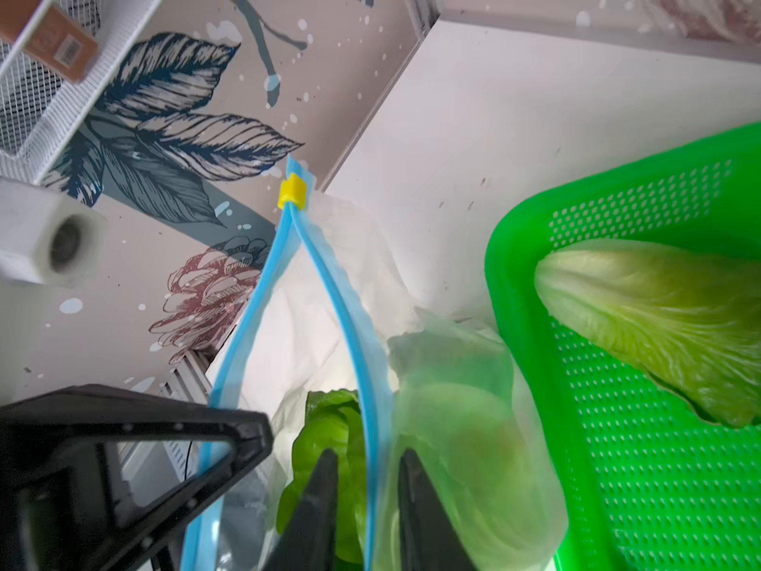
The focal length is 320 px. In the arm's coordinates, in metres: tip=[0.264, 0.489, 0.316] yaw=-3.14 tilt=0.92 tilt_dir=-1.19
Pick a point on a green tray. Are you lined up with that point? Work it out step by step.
Green tray: at (646, 469)
Where the gripper would land if lowered vertically: (377, 461)
Offset right in the image ≈ 0.133 m
Offset up in the image ≈ -0.026 m
Image right, in the arm's axes = (cos(yaw), sin(yaw)) = (cos(-3.14), sin(-3.14)) = (-1.000, -0.002)
Image up, in the arm's axes = (-sin(yaw), cos(yaw)) = (0.002, -1.000)
Move = offset right × image right + offset up × image up = 0.133 × (-1.000, -0.002) + (-0.026) × (0.002, -1.000) = (-0.133, 0.026) m
Goal = tip + move = (0.264, 0.489) + (-0.133, 0.026) = (0.131, 0.515) m
Length of the move = √((-0.133)² + 0.026²) = 0.136 m
Lined up (within 0.02 m)? 0.136 ≥ 0.02, so no
